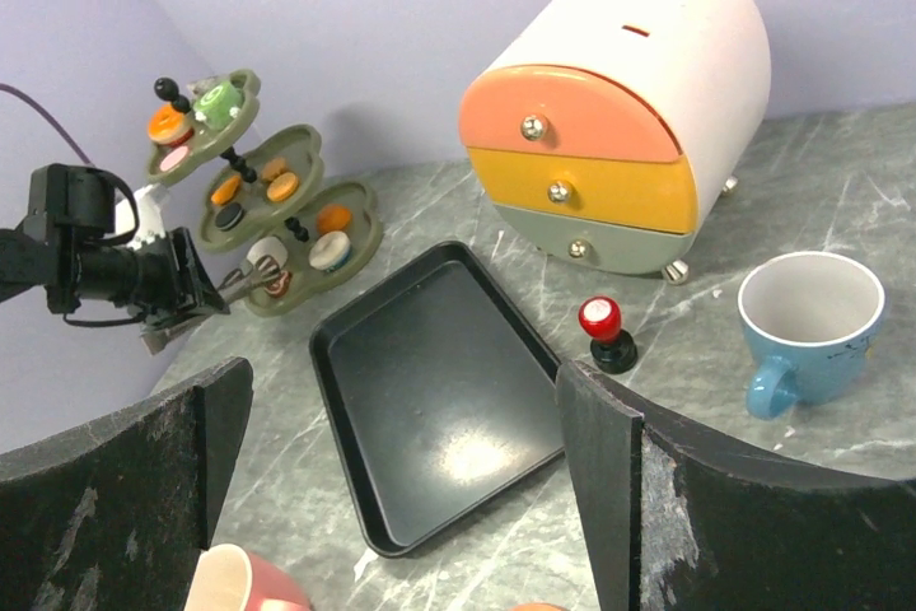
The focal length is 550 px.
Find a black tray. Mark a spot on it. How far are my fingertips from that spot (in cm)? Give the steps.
Where the fingertips would meet: pixel (401, 372), depth ≈ 14.9 cm
Black tray: pixel (434, 362), depth ≈ 62.9 cm
Forward = object depth − fingertip depth = 62.9 − 14.9 = 48.0 cm
Right of the fingertips ≈ 1.8 cm
Down from the fingertips ≈ 4.8 cm
Straight-line distance = √(forward² + right² + down²) = √(48.0² + 1.8² + 4.8²) = 48.3 cm
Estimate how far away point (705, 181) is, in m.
0.44
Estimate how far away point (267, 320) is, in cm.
83.5
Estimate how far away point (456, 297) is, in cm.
67.6
